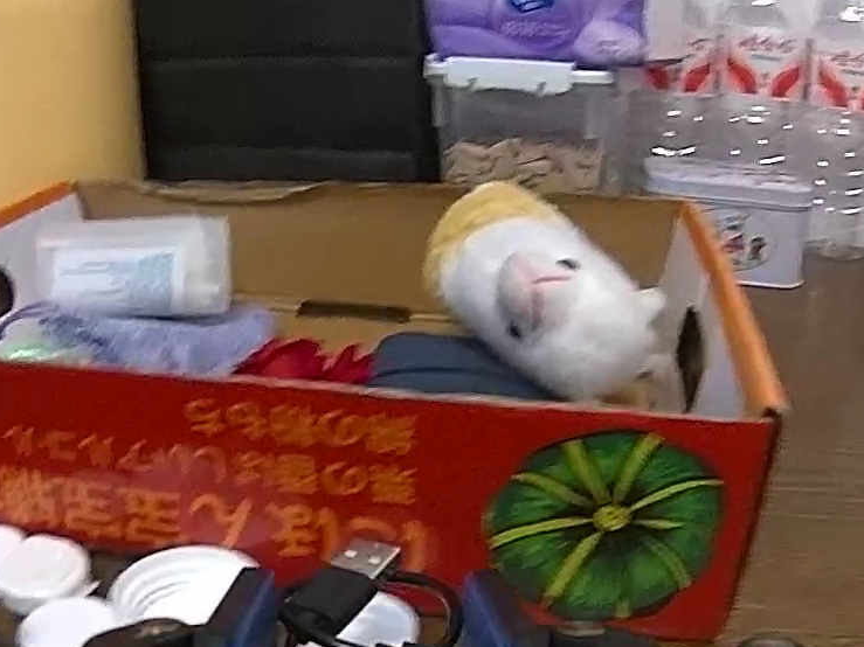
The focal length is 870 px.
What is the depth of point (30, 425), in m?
0.237
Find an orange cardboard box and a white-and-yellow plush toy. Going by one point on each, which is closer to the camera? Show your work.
Orange cardboard box: pixel (612, 513), depth ≈ 20.6 cm
White-and-yellow plush toy: pixel (520, 276), depth ≈ 27.0 cm
Compare the depths: 20.6 < 27.0
Closer to the camera: orange cardboard box
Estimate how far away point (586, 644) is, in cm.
9.7
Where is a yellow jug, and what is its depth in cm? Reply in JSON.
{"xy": [20, 28], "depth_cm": 43.6}
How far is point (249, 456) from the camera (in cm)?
22.3
